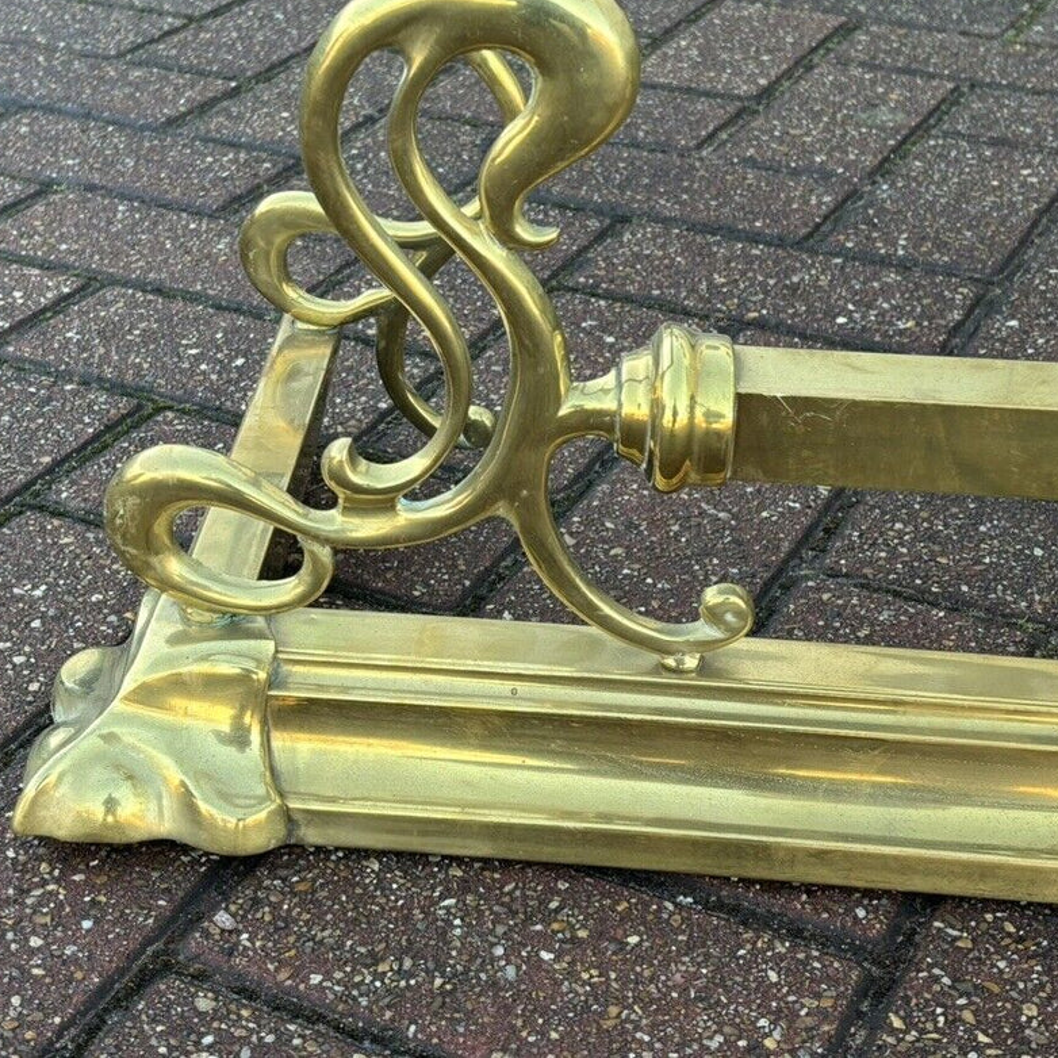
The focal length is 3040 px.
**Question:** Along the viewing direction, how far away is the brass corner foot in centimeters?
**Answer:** About 85.3 centimetres.

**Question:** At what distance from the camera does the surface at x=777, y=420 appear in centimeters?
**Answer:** About 80.6 centimetres.

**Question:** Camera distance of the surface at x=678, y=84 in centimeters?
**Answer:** About 138.2 centimetres.

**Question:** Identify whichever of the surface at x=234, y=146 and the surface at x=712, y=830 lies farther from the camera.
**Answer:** The surface at x=234, y=146.

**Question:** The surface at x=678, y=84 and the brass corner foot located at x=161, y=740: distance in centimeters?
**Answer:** About 60.3 centimetres.

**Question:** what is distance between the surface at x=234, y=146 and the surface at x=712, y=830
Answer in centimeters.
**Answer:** About 54.9 centimetres.

